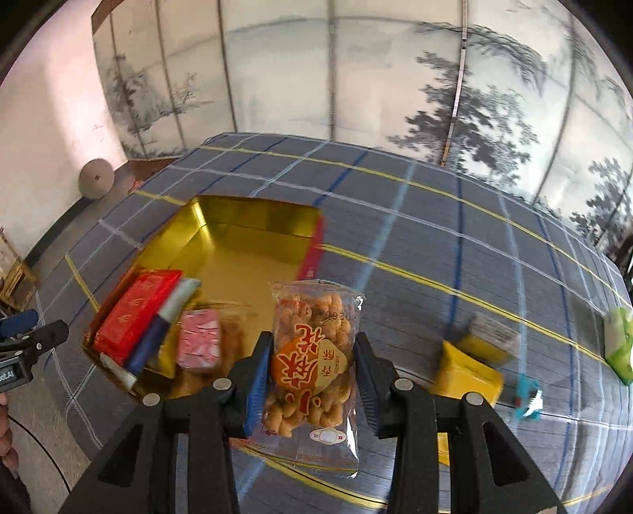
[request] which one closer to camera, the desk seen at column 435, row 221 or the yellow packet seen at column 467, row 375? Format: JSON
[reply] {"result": "yellow packet"}
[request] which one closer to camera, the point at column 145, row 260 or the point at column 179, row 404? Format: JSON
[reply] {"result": "point at column 179, row 404"}
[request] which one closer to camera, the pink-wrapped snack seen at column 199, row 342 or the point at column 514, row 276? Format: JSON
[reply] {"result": "pink-wrapped snack seen at column 199, row 342"}
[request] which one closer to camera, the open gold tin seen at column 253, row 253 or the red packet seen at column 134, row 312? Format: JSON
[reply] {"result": "red packet"}
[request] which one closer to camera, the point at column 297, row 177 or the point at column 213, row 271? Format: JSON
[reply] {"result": "point at column 213, row 271"}
